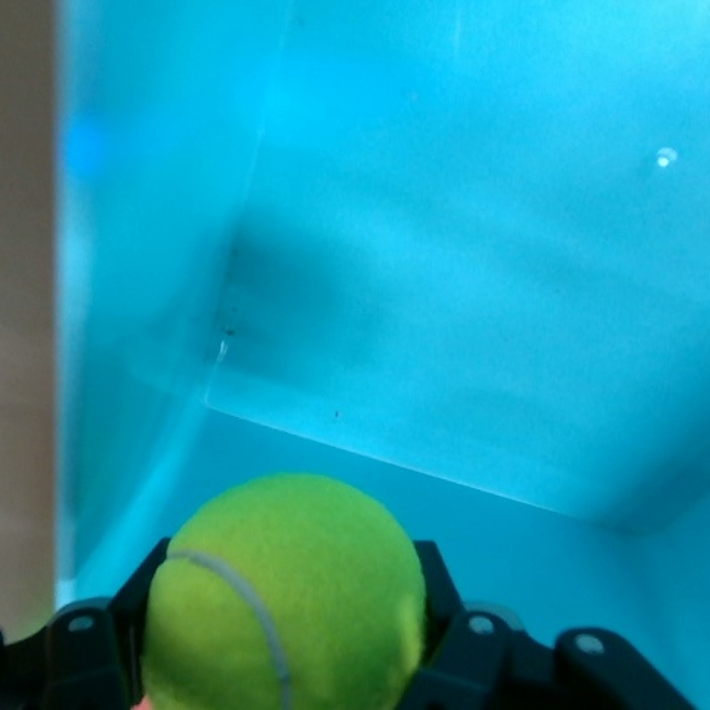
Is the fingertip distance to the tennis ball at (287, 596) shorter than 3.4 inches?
Yes
